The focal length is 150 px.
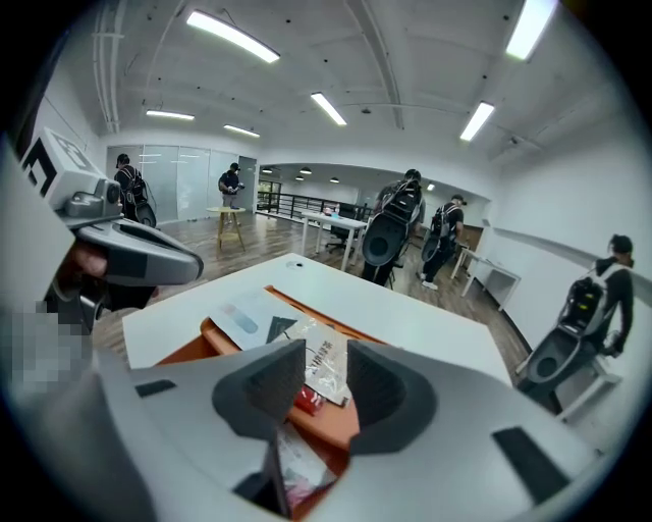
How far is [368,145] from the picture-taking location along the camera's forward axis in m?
3.468

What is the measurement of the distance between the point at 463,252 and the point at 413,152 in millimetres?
2708

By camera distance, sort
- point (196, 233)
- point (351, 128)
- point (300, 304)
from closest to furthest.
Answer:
point (300, 304) < point (196, 233) < point (351, 128)

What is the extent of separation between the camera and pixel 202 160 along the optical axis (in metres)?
3.335

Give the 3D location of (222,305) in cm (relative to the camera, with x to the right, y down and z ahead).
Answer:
(-14.7, 5.7, 18.7)

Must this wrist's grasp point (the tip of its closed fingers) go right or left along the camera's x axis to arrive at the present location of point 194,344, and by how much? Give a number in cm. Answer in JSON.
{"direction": "left", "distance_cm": 16.7}

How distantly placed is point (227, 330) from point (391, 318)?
13.71 inches

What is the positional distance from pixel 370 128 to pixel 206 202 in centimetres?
523.3

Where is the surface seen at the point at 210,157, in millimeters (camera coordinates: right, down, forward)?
(-3634, -3319, 3494)

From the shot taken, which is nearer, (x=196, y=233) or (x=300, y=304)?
(x=300, y=304)

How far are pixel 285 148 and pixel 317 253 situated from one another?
13.834ft

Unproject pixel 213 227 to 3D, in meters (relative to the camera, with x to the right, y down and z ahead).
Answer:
(-2.888, -0.933, 3.308)

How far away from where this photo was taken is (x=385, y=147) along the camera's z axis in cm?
332.7

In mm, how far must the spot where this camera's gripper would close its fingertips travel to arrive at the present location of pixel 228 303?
159

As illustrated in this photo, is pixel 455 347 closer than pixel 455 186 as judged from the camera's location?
Yes

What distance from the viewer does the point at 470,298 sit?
216.6 centimetres

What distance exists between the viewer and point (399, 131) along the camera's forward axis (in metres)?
2.971

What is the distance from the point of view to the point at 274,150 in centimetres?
458.3

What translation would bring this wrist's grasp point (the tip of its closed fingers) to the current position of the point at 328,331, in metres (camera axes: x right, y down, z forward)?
(0.008, 0.033, 0.082)

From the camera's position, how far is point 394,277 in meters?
2.466

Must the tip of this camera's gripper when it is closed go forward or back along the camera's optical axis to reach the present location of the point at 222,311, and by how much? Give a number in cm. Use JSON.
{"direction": "forward", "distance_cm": 7.2}

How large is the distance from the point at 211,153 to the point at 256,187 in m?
1.987

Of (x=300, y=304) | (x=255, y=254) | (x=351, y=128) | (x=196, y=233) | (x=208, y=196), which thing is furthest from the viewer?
(x=208, y=196)

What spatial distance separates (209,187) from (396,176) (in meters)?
5.720

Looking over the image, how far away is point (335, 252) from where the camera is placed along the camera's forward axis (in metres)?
3.079

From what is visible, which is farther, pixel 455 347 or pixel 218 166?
pixel 218 166

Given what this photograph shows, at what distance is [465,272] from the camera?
11.271ft
